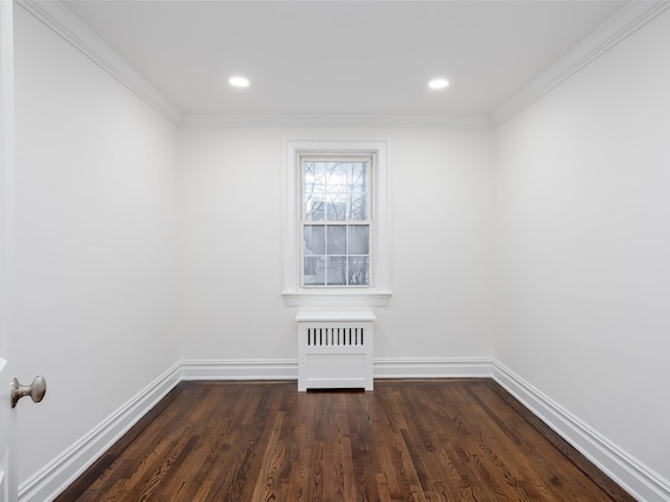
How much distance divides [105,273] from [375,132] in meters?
2.58

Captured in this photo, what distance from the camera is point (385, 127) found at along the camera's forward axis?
3.73 m

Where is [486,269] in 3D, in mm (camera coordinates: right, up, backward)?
(1496, -185, -3777)

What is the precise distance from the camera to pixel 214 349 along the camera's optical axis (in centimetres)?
378

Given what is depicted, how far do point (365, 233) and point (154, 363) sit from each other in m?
2.23

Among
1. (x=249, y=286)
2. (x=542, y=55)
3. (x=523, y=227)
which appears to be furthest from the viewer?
(x=249, y=286)

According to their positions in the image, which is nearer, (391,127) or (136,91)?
(136,91)

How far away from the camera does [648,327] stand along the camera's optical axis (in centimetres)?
194

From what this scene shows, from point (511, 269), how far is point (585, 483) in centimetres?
172

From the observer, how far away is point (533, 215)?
9.90ft

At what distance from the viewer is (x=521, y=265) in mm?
3227

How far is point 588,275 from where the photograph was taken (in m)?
2.37

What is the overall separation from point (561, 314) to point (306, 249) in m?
2.29

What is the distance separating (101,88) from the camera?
2.50 m

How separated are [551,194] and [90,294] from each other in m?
3.15

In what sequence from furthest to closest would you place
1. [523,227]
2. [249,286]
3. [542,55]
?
[249,286]
[523,227]
[542,55]

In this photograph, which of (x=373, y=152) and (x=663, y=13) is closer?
(x=663, y=13)

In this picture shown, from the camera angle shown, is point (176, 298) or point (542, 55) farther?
point (176, 298)

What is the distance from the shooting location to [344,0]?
2.01 meters

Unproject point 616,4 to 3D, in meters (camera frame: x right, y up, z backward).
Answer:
(1.47, 1.29, -1.99)

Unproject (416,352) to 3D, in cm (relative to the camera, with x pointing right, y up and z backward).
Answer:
(80, -100, -379)

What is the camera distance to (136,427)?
2.82 m

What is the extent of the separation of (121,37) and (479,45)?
220 centimetres
